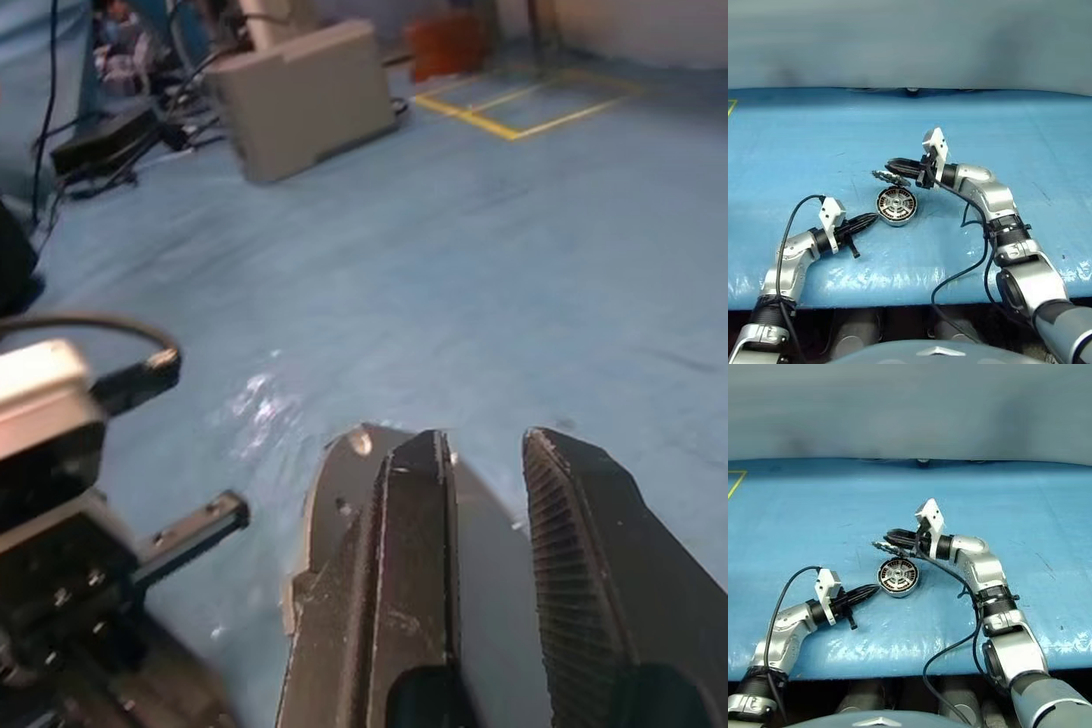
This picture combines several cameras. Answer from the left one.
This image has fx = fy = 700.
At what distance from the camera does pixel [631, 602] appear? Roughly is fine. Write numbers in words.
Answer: six centimetres
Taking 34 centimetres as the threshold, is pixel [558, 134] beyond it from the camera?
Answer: yes
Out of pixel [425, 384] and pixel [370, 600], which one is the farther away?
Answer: pixel [425, 384]
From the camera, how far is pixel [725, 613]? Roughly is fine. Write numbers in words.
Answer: six centimetres
